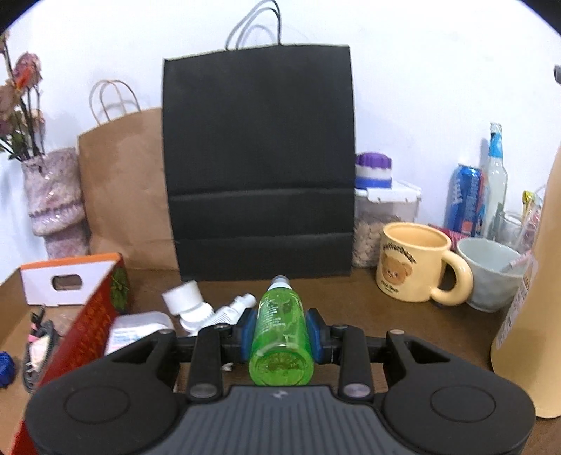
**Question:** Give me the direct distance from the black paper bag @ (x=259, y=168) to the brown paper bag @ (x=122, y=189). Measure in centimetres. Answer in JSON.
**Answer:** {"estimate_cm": 24.2}

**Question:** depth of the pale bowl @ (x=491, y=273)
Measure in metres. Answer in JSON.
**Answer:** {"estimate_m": 0.234}

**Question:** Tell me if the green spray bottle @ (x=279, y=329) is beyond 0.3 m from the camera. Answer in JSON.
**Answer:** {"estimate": false}

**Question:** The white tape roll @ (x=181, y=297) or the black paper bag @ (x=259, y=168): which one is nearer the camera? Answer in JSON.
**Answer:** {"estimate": "white tape roll"}

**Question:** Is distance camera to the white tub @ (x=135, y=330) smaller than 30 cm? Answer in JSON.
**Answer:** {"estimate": true}

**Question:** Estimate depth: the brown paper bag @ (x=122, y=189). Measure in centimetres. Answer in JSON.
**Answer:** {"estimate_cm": 37.2}

